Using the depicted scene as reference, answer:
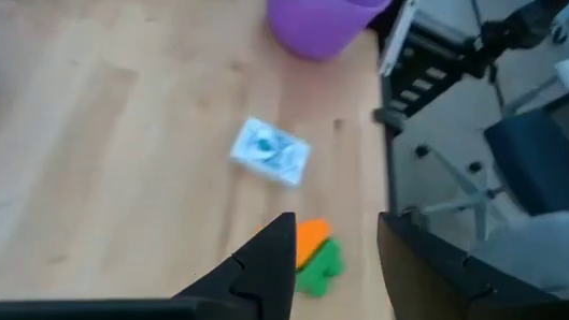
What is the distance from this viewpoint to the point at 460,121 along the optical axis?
2115mm

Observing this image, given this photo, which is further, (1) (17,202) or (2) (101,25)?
(2) (101,25)

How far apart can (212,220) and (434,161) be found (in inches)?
67.21

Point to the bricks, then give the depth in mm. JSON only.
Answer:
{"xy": [315, 261], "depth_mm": 386}

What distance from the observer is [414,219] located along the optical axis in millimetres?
1608

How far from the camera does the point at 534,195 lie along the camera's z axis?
1.157 metres

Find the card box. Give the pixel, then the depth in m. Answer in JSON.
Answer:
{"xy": [270, 150], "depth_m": 0.447}

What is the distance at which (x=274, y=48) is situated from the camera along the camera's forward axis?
0.559 metres

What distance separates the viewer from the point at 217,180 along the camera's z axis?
0.421m

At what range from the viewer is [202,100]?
1.520 feet

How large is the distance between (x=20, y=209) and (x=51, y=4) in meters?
0.265

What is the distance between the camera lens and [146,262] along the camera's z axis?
353 mm

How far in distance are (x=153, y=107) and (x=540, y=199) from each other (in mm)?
1278

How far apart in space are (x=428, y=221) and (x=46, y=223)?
62.81 inches

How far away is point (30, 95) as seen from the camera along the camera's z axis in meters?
0.383

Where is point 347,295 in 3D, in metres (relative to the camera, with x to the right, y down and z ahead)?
(0.078, 0.166, 0.419)

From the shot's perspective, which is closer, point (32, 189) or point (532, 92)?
point (32, 189)

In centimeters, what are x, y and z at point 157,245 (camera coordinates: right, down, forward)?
(-13.0, 8.8, 36.4)

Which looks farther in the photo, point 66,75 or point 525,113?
point 525,113
